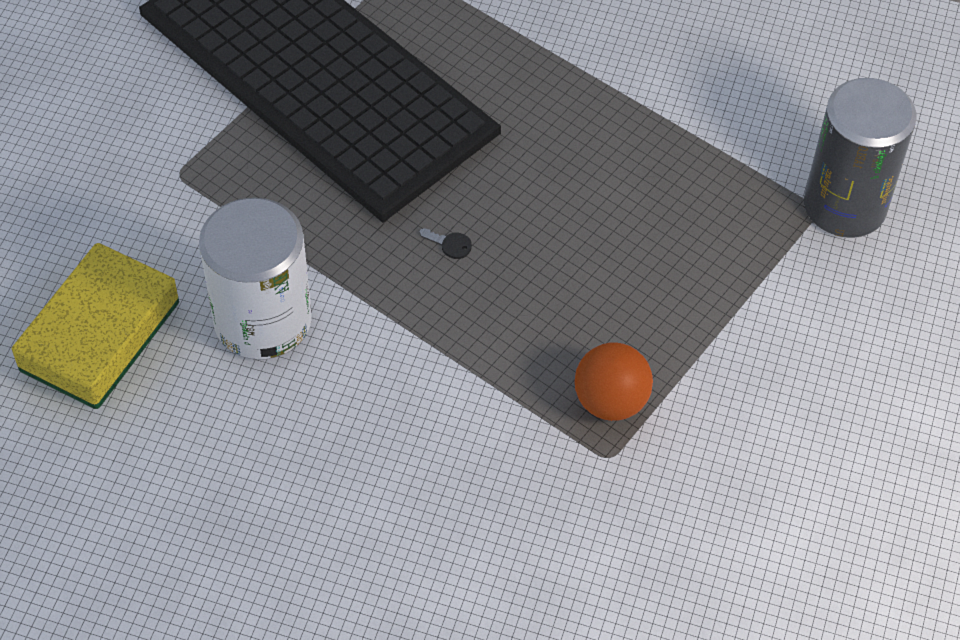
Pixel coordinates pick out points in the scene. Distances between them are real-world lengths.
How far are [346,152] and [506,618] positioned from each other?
1.354 feet

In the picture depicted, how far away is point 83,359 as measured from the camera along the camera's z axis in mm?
1409

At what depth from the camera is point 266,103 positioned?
1566 millimetres

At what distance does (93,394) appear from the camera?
1.404 m

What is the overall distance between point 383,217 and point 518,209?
10.7 cm

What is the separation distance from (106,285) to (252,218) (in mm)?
140

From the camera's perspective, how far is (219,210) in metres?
1.387

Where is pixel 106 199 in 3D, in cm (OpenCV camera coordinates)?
(-29.5, -9.5, 152.8)

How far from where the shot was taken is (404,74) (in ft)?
5.185

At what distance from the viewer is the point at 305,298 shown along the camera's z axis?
1.423 meters

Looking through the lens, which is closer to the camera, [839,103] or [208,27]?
[839,103]

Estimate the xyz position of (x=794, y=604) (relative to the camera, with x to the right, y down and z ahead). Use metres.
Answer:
(0.218, 0.197, 1.343)

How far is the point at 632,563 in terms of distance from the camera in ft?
4.458

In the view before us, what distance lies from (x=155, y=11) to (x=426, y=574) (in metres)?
0.562

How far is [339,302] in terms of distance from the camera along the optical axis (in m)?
1.477

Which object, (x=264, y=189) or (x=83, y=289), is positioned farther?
(x=264, y=189)
